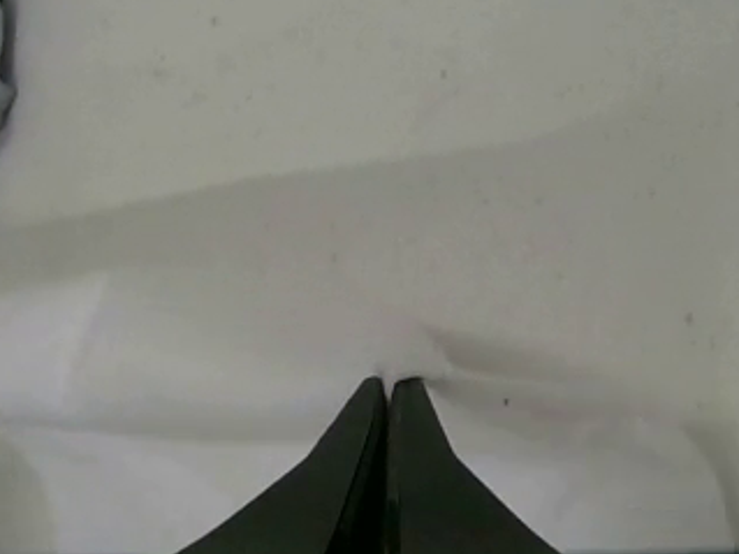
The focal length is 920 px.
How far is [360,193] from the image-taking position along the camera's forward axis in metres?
0.328

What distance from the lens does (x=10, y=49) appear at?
526 millimetres

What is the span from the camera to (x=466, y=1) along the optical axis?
0.299 m

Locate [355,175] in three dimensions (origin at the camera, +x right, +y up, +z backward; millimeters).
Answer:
(-5, 37, -331)

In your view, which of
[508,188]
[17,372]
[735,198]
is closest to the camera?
[735,198]

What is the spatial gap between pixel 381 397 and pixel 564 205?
0.151 metres

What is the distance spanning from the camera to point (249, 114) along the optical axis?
1.228 ft

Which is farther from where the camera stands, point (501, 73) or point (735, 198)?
point (501, 73)

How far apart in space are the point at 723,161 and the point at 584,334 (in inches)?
2.47

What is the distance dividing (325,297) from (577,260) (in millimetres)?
107

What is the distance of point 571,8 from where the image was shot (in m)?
0.272

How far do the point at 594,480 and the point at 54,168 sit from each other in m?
0.342

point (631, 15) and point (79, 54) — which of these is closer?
point (631, 15)

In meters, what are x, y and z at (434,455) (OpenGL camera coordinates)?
(0.008, -0.021, -0.107)

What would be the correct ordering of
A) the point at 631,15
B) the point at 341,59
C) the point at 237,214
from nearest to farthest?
the point at 631,15 → the point at 341,59 → the point at 237,214

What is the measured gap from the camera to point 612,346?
0.256m

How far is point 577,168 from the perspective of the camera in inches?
10.50

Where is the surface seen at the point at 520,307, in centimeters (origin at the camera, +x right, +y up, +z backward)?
(4.6, -0.9, -27.9)

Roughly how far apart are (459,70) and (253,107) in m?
0.105

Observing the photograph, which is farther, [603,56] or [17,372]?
[17,372]

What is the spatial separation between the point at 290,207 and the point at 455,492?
26.6 centimetres

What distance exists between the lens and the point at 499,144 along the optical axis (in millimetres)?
287

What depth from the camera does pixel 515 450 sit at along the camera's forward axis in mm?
272
